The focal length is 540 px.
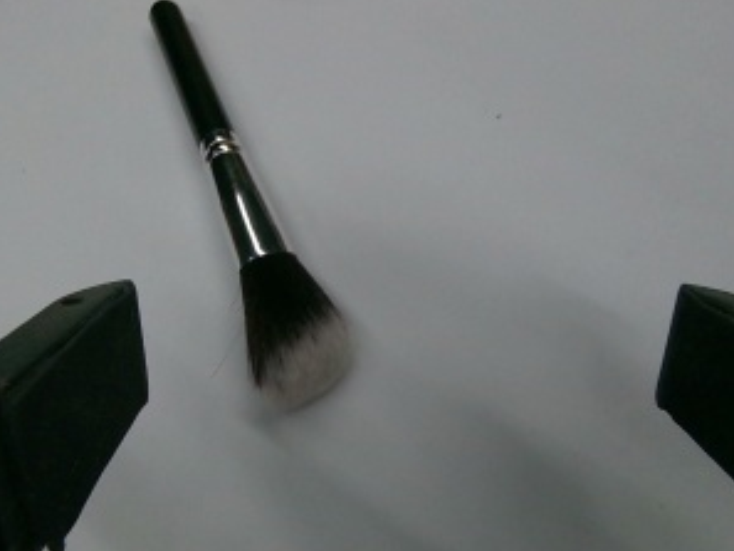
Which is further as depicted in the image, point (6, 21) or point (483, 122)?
point (6, 21)

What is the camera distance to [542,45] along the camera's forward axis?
0.183 meters

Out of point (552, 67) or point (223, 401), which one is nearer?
point (223, 401)

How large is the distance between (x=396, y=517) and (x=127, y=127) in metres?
0.140

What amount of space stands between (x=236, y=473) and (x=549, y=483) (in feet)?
0.224

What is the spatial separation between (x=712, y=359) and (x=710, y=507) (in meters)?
0.052

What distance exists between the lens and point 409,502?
0.114 meters

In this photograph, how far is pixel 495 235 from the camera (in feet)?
0.479

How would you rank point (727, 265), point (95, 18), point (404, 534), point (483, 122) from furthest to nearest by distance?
point (95, 18)
point (483, 122)
point (727, 265)
point (404, 534)

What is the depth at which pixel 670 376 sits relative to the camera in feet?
0.295

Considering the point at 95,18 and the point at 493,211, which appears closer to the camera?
the point at 493,211

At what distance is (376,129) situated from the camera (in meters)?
0.166

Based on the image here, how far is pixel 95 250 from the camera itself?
0.481ft

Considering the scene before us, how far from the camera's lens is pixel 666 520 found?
4.41 inches

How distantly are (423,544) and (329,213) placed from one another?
0.086 m

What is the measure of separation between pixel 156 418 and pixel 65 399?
0.221 ft

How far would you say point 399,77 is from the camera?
17.7cm

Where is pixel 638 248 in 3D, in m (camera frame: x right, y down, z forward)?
(0.072, -0.007, 0.144)

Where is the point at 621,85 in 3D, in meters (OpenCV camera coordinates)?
(0.081, -0.061, 0.173)

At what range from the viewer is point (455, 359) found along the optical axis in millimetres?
129

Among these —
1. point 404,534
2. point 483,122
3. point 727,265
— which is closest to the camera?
point 404,534

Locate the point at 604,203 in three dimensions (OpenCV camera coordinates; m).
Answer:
(0.066, -0.020, 0.151)

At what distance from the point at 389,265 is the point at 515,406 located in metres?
0.047
